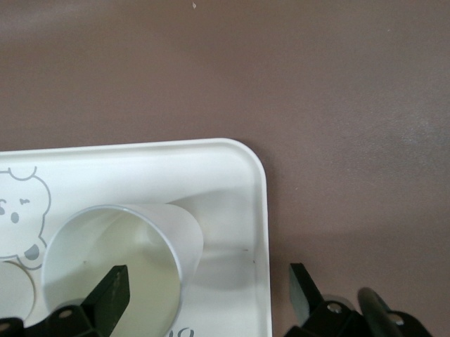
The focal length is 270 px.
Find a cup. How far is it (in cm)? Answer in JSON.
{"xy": [153, 256], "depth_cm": 21.5}
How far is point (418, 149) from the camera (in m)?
0.190
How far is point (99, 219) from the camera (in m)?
0.175
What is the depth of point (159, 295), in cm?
19.4
